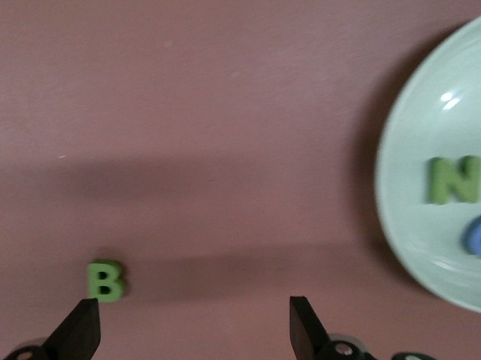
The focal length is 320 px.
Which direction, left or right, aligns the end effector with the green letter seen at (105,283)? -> left
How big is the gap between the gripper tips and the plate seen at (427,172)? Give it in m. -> roughly 0.178 m
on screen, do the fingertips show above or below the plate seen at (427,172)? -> below
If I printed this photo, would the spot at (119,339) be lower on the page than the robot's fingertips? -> yes
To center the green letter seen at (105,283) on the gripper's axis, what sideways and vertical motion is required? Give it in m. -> left 0.070 m; down 0.022 m
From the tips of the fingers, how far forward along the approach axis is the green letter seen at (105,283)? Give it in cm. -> roughly 7.4 cm
